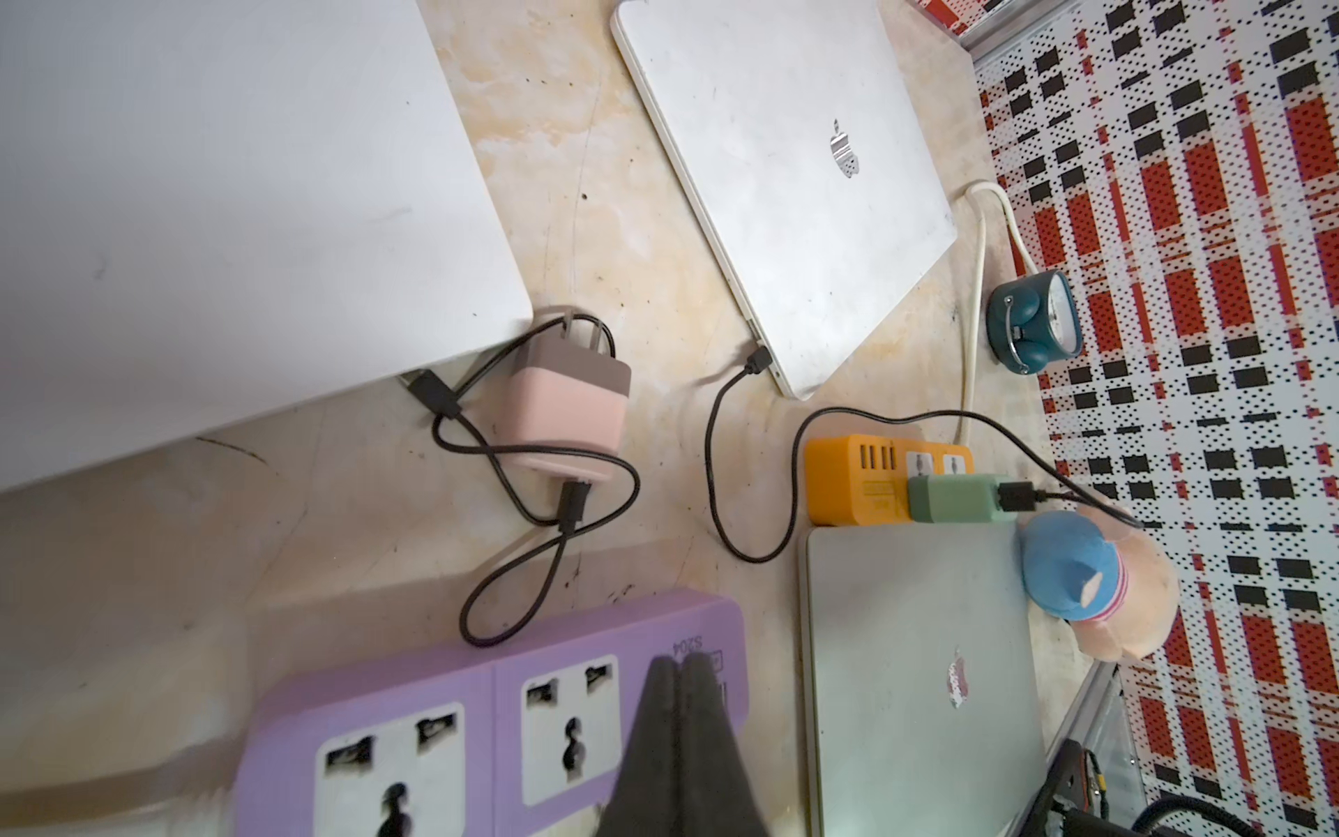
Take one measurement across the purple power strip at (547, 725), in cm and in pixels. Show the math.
True size ≈ 15.8 cm
Opposite edges: (233, 799), (747, 679)
Apparent size = sqrt((747 - 233)^2 + (799 - 679)^2) = 528 px
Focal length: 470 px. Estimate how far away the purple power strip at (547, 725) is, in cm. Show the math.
Depth = focal length * true size / apparent size = 470 * 15.8 / 528 = 14.1 cm
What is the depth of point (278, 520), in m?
0.136
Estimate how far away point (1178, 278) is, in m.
0.517
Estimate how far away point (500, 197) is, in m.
0.187
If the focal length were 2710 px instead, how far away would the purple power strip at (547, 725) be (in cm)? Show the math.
Depth = focal length * true size / apparent size = 2710 * 15.8 / 528 = 81.1 cm
